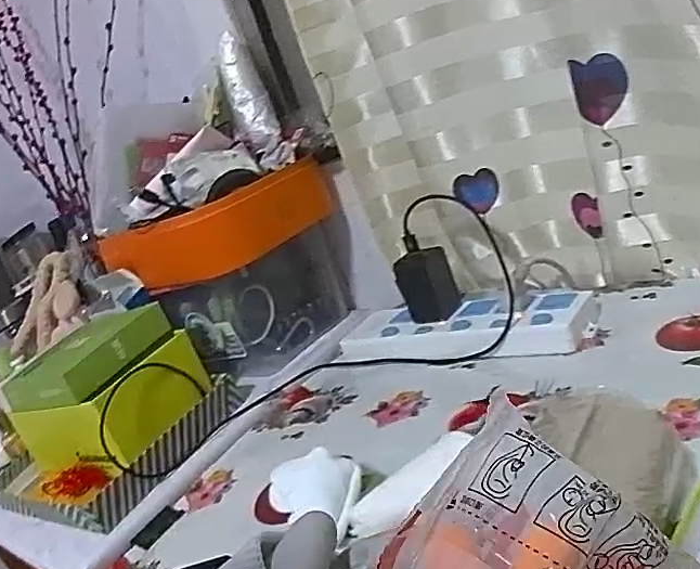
I want to know how far the spot at pixel (x=509, y=486) is from the camera. Report lengths in mm.
=> 111
I want to know how far the spot at pixel (x=232, y=215) is from the camera. Report lengths in mm.
=> 696
I want to know how far the spot at pixel (x=320, y=308) is from the camera. Report lengths in mm.
=> 839
I want to know how far the spot at pixel (x=442, y=336) is from the camera. Report lengths in mm.
=> 612
I want to know how far the spot at pixel (x=497, y=344) is from the camera. Report lengths in mm.
=> 571
I want to know how far the spot at pixel (x=335, y=249) is from the camera. Report lengths in mm.
=> 857
Depth to the spot at pixel (x=318, y=54), please. Report lengths in mm.
=> 715
